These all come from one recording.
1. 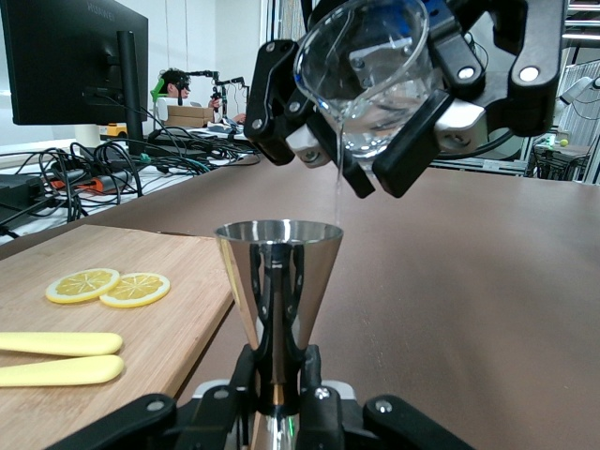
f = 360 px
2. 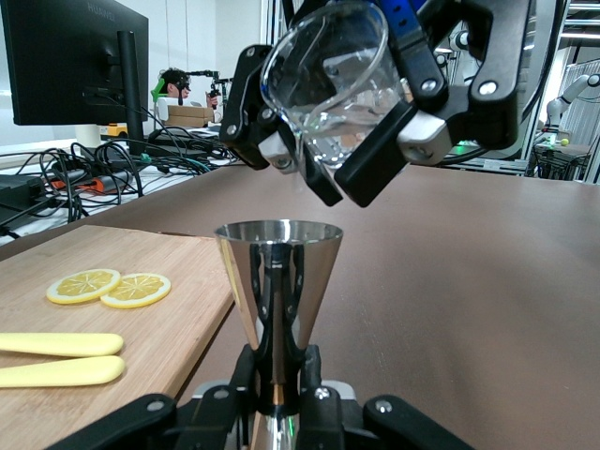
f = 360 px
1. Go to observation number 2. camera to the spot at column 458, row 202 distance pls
Estimated at 83.8 cm.
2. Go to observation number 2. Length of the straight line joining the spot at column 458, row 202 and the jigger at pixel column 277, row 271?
It comes to 81.6 cm.
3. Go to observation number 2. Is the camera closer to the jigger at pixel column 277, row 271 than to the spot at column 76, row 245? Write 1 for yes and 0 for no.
1
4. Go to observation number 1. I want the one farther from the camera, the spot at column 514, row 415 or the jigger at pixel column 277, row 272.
That's the spot at column 514, row 415.
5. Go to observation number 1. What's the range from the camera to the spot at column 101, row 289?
That's 31.4 cm.
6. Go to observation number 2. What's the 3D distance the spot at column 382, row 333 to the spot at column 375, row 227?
approx 30.9 cm
